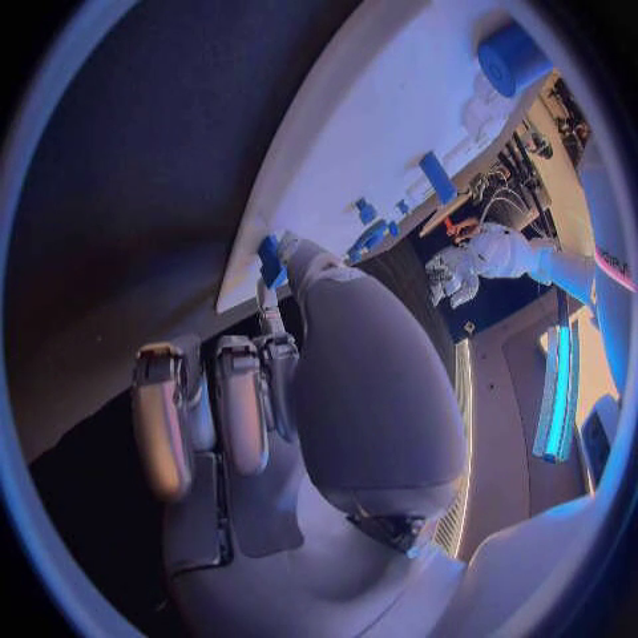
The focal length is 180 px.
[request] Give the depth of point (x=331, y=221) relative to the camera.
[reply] 12.4 centimetres.
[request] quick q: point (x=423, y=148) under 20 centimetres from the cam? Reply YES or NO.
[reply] YES.
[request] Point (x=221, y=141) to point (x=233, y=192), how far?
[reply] 2.6 centimetres.
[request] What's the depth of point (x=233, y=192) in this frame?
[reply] 7.6 centimetres.
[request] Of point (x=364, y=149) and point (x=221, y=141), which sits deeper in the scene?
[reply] Point (x=364, y=149).
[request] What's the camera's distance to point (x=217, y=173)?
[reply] 6.2 centimetres.
